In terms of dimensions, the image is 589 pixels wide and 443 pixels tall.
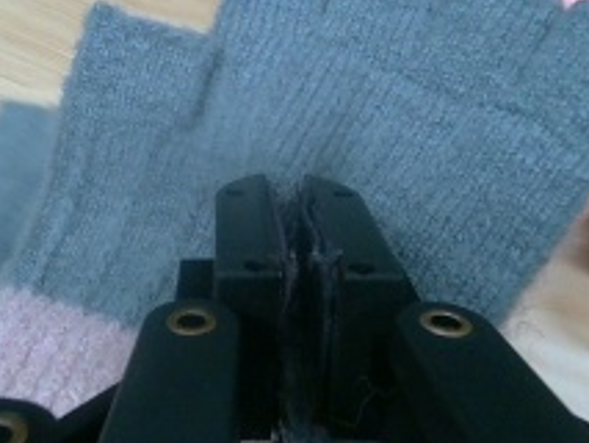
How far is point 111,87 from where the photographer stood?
0.144 m

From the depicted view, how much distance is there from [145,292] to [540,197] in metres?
0.080

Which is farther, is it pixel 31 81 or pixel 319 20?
pixel 31 81

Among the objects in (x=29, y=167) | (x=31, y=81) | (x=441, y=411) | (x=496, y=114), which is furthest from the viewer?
(x=31, y=81)

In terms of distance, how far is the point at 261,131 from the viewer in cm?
13.4

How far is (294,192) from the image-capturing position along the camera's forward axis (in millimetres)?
126

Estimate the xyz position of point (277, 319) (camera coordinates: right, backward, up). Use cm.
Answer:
(-0.2, -8.0, -1.3)

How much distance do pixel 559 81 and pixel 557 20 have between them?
15 millimetres

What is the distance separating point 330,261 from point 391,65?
64 millimetres

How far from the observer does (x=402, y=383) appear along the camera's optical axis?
0.236ft

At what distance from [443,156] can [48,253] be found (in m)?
0.091

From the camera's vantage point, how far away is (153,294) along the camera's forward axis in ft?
0.412

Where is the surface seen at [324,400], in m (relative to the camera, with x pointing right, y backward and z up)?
(0.004, -0.085, -0.024)

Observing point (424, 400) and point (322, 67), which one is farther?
point (322, 67)

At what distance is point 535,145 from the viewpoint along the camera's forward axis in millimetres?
118

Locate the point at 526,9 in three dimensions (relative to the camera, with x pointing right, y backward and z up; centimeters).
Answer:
(4.8, -12.9, 4.4)

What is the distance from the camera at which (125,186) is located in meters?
0.138

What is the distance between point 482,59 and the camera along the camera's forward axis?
128 millimetres

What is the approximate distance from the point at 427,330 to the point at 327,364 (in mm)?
16

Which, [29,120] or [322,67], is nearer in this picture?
[322,67]

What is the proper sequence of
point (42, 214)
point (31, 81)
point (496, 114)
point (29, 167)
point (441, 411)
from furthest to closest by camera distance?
point (31, 81) > point (29, 167) > point (42, 214) > point (496, 114) > point (441, 411)

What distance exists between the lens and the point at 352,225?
0.302 feet

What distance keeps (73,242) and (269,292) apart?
77 millimetres
